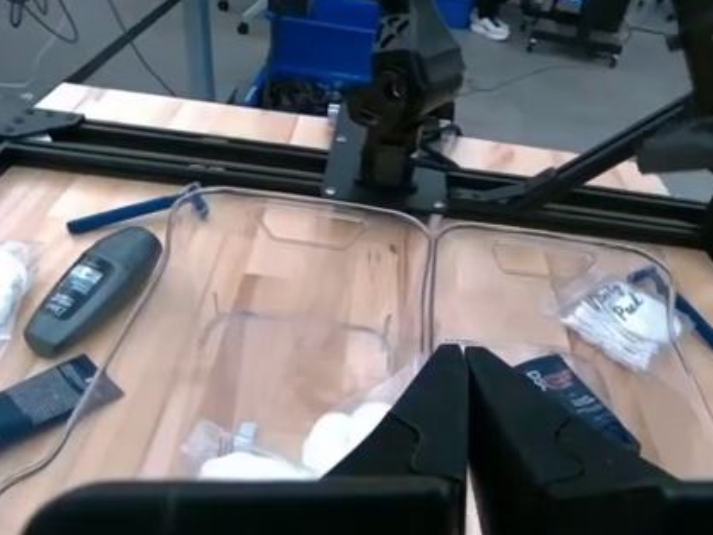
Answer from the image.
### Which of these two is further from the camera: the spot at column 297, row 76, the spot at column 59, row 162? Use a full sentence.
Of the spot at column 297, row 76 and the spot at column 59, row 162, the more remote from the camera is the spot at column 297, row 76.

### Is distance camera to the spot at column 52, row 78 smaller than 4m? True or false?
True

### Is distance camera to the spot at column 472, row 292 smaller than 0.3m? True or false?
False

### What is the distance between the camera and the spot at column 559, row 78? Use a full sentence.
The estimated depth of the spot at column 559, row 78 from the camera is 3.23m.

